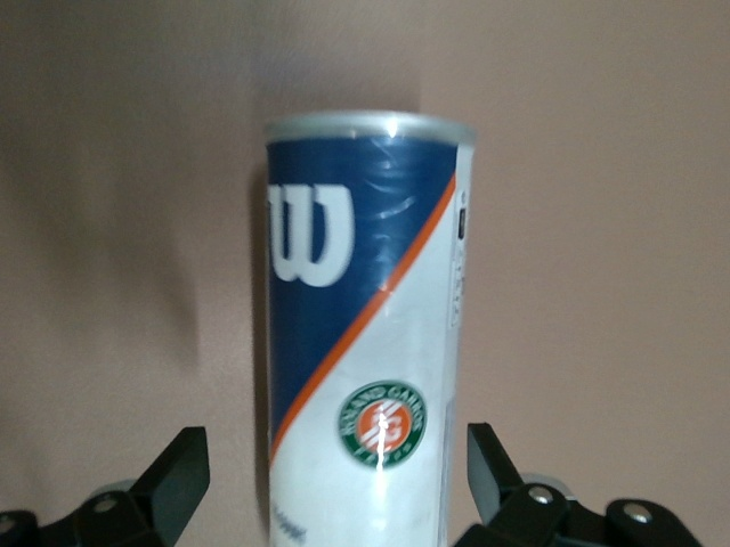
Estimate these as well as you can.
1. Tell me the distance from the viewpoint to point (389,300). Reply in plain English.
That's 133mm.
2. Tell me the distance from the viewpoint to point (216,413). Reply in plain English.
That's 198mm.
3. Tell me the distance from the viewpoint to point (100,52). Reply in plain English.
That's 166mm.
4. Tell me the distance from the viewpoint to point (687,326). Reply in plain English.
That's 266mm.
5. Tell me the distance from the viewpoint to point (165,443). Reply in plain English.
That's 195mm.
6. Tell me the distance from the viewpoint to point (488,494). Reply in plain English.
That's 125mm.
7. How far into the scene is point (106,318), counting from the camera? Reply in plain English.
Around 180mm.
